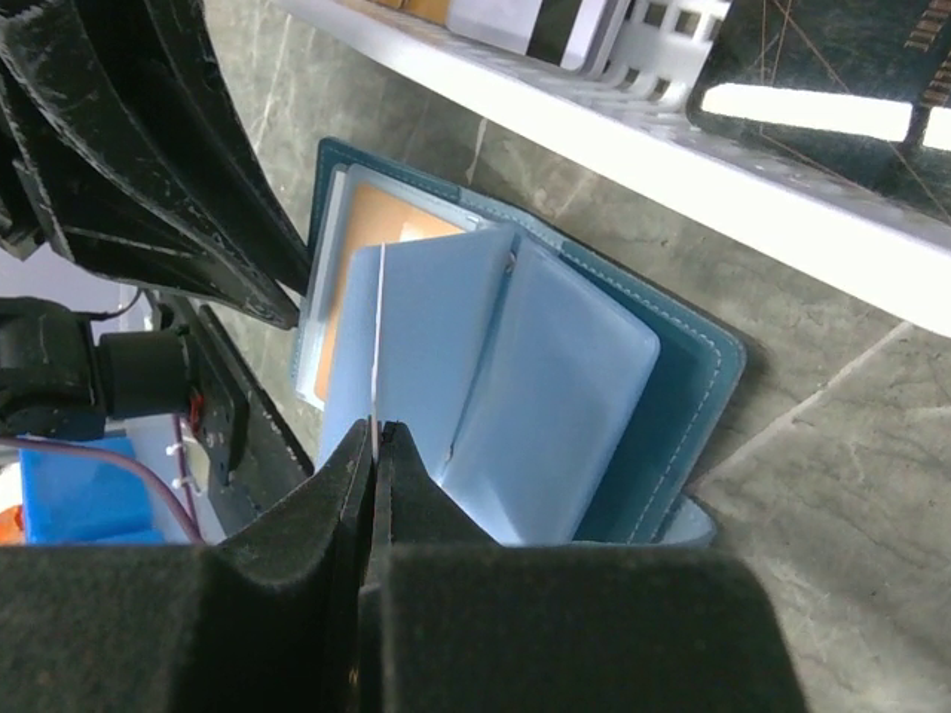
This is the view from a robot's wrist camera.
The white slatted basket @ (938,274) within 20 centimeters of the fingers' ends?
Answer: Yes
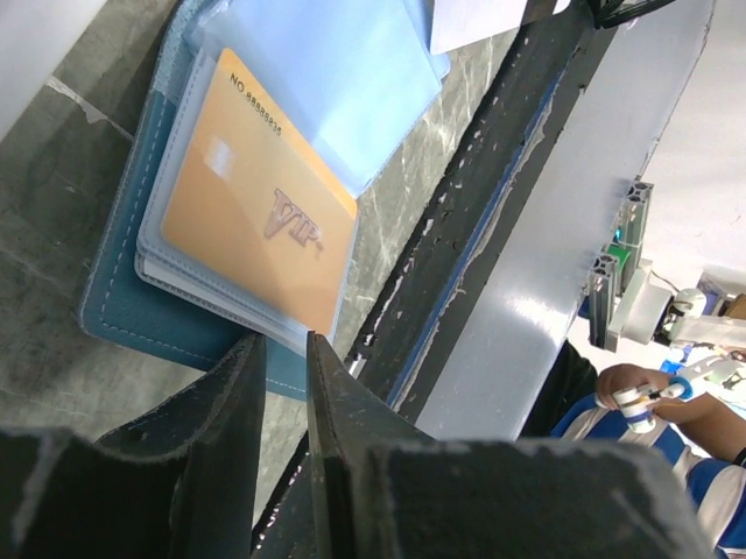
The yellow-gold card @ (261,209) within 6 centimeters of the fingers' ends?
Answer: Yes
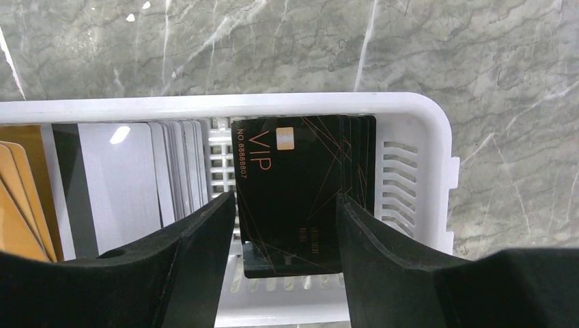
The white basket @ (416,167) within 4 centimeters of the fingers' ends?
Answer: No
